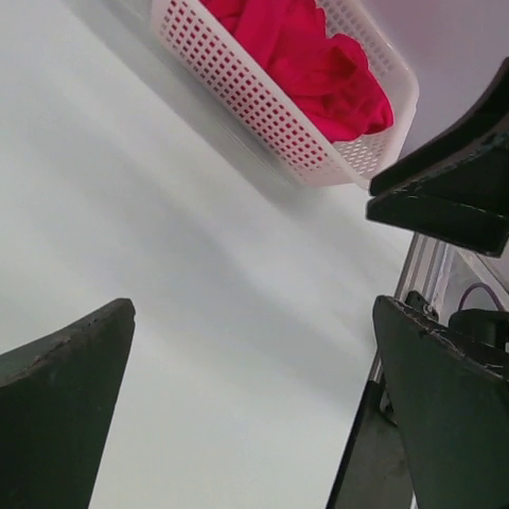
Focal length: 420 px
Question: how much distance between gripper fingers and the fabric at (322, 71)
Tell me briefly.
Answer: 431 mm away.

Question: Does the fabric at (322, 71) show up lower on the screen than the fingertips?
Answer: No.

